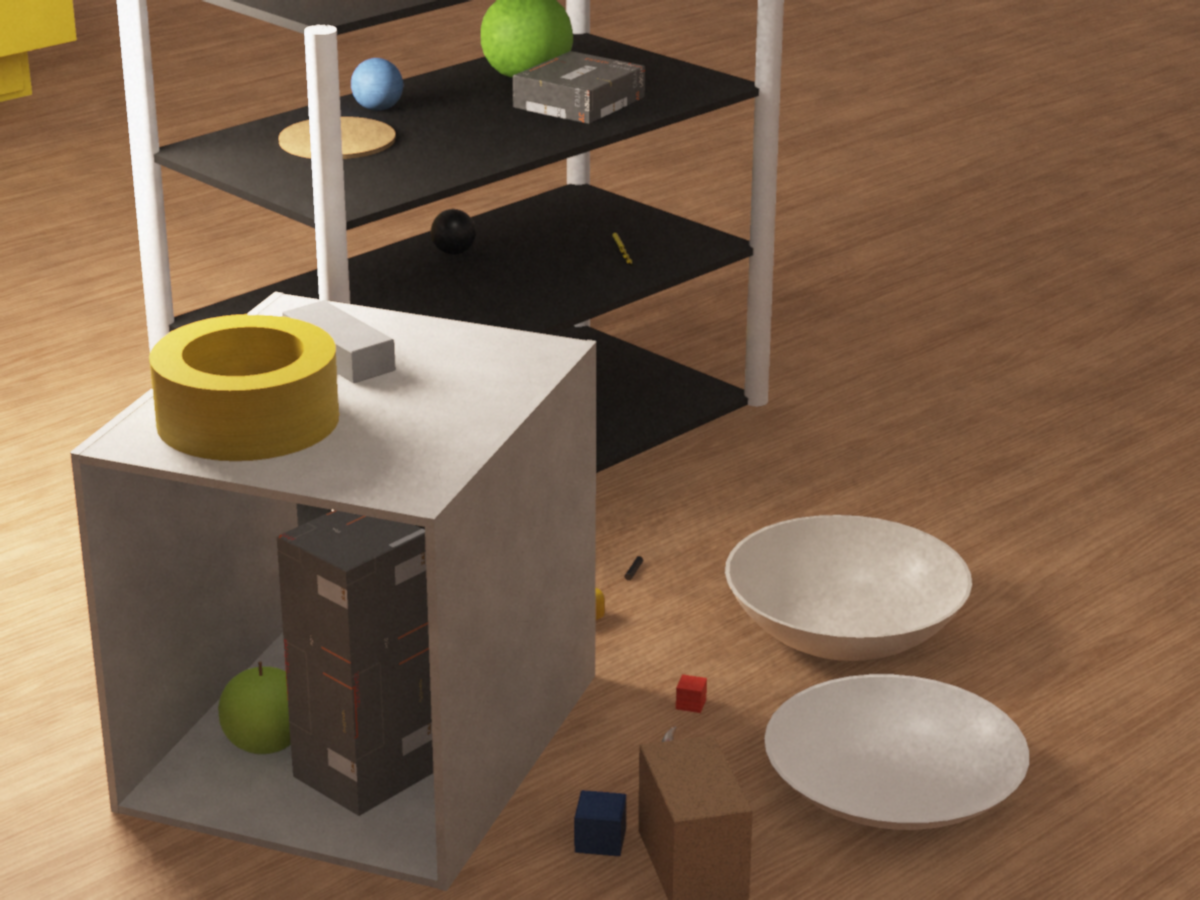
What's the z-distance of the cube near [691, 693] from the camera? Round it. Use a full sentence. From the lens, the cube near [691, 693] is about 1.6 meters away.
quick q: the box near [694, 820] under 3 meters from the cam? yep
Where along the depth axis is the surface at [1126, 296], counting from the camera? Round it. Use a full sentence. The distance from the camera to the surface at [1126, 296] comes out to 2.3 meters.
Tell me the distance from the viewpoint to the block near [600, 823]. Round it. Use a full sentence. The distance from the camera to the block near [600, 823] is 1.5 meters.
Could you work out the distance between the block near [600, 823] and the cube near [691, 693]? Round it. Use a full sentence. The Euclidean distance from the block near [600, 823] to the cube near [691, 693] measures 0.2 meters.
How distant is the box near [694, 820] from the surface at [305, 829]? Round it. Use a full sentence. The distance of the surface at [305, 829] from the box near [694, 820] is about 0.3 meters.
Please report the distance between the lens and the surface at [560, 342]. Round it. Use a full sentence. In camera coordinates, the surface at [560, 342] has a depth of 1.6 meters.
